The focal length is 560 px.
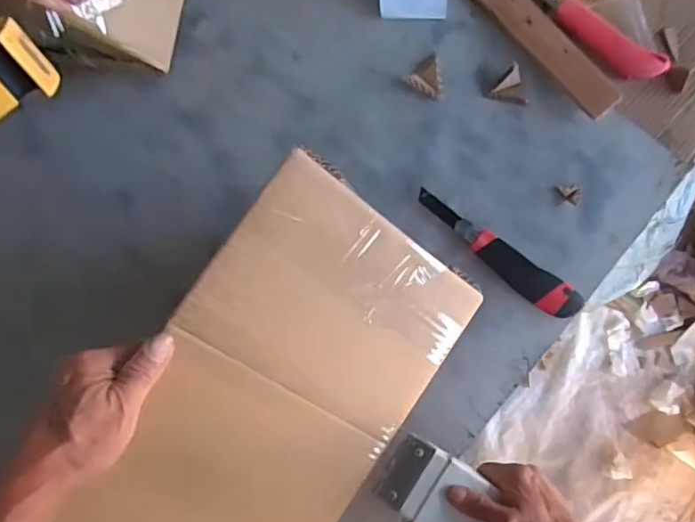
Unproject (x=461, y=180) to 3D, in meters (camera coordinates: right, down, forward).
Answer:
(0.134, -0.091, 0.652)

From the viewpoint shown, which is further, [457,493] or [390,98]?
[390,98]

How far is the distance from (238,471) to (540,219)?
411mm

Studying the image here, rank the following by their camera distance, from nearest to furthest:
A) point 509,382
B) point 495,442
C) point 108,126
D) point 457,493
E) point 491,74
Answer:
point 457,493 < point 509,382 < point 491,74 < point 108,126 < point 495,442

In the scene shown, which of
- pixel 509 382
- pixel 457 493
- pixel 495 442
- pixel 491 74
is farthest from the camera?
pixel 495 442

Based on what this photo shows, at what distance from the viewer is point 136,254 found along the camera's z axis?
0.719 metres

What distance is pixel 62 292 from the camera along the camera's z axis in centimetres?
72.4

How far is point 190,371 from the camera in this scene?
50.4cm

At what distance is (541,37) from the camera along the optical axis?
2.133ft

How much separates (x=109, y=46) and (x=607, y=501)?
1227 millimetres

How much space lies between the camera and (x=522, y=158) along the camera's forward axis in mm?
644

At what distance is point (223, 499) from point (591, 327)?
102.6 centimetres

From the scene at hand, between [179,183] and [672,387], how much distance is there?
3.663ft

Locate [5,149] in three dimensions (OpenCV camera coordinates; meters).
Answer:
(-0.384, -0.122, 0.763)

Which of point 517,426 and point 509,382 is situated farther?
point 517,426

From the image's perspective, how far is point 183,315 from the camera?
0.451 m

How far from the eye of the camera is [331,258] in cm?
47.9

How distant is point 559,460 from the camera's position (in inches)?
47.08

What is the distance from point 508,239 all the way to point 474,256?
50 millimetres

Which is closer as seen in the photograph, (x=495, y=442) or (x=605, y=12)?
(x=605, y=12)

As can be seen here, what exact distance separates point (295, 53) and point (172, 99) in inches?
6.08

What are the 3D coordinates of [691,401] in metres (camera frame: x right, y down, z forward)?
(0.798, 0.322, 1.165)

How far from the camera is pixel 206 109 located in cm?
73.7
